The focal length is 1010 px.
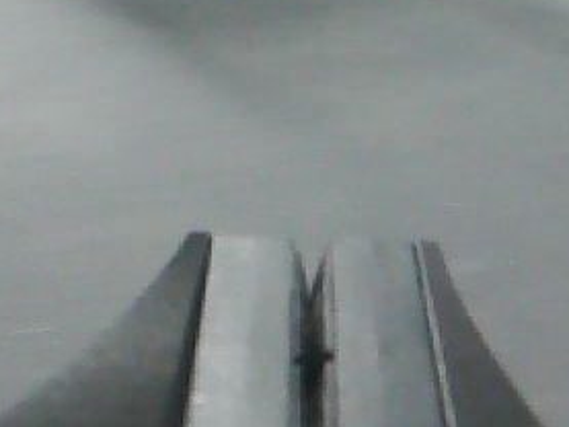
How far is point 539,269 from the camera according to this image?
477mm

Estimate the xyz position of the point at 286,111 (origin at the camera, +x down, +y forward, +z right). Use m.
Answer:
(-0.063, 0.632, 0.001)

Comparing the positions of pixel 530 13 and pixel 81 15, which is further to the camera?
pixel 530 13

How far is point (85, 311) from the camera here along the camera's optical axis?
0.412 m

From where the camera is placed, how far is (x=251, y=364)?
0.285 feet

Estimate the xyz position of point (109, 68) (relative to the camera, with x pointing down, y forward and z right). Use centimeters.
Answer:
(-9.8, 68.2, -11.8)

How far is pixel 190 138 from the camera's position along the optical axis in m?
0.583

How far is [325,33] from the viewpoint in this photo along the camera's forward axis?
792 mm

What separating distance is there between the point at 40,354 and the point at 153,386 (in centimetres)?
31.4

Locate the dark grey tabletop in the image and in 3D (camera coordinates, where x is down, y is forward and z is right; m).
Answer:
(66, 93), at (-0.075, 0.634, -0.137)

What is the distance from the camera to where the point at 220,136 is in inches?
23.19

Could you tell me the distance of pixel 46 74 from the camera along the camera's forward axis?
662 mm

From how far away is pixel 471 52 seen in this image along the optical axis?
0.778m

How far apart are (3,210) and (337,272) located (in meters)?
0.405

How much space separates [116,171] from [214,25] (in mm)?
290

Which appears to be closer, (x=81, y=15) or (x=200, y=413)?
(x=200, y=413)

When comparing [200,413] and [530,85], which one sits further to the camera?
[530,85]

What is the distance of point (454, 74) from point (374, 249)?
25.29 inches
